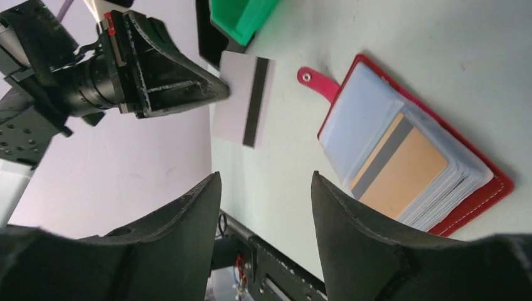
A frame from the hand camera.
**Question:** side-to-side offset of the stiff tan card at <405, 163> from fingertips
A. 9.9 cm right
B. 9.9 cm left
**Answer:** A

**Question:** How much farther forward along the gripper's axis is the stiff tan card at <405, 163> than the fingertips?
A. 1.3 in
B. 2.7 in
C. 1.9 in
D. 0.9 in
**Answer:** A

